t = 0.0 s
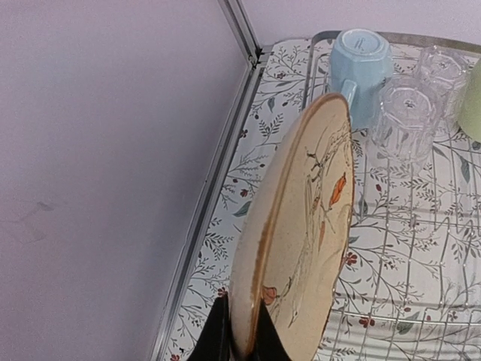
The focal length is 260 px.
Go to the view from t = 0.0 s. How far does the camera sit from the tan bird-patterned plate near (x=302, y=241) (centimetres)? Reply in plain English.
Approximately 14.1 centimetres.

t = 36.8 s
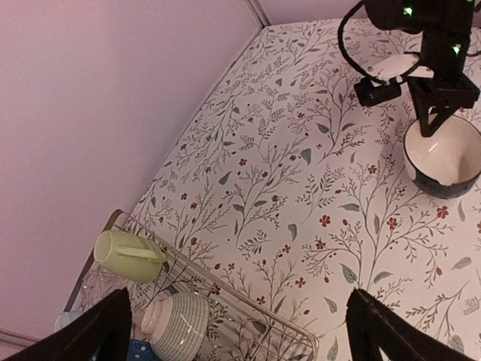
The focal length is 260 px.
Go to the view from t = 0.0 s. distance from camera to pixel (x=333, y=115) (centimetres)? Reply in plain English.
About 14.1 centimetres from the camera.

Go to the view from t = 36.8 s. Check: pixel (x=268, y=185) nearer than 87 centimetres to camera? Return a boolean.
True

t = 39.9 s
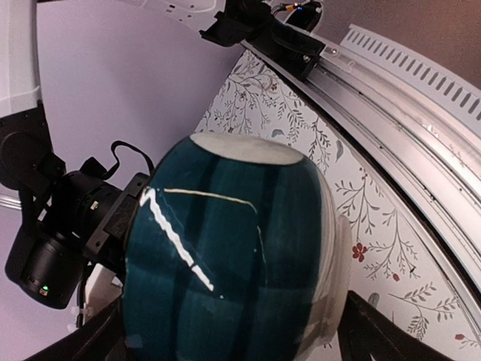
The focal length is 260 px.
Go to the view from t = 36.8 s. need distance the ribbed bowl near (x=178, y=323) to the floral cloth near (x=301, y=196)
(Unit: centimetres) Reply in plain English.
My estimate is 25.1 centimetres.

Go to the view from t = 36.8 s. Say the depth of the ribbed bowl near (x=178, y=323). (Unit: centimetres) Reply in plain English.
It's about 25.9 centimetres away.

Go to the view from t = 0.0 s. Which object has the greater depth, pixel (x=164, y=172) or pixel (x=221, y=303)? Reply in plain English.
Pixel (x=164, y=172), by depth.

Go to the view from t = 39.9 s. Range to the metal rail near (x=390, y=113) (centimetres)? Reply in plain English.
Close to 23.6 centimetres.

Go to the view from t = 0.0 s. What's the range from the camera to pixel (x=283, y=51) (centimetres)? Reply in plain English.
About 45.2 centimetres.

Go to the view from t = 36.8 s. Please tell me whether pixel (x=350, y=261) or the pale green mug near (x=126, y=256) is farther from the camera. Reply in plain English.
I think the pale green mug near (x=126, y=256).

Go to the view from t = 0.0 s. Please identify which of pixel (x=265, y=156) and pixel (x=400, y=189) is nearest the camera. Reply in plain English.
Pixel (x=400, y=189) is in front.

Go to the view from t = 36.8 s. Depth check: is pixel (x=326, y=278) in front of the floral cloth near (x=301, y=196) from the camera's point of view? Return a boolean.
True

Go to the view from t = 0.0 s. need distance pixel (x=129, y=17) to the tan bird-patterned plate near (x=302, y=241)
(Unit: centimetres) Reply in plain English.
Close to 29.5 centimetres.

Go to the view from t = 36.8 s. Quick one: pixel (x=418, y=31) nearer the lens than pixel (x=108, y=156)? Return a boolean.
True

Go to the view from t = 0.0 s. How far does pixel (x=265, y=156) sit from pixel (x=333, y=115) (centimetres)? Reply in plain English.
My estimate is 22.7 centimetres.

